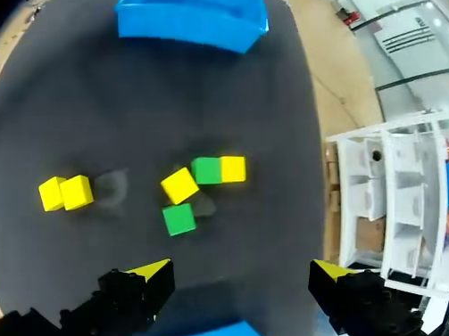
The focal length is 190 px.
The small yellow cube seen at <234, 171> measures 2.8cm across.
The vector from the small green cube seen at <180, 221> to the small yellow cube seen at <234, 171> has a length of 8.4cm.
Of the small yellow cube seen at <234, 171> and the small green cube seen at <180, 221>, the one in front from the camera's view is the small green cube.
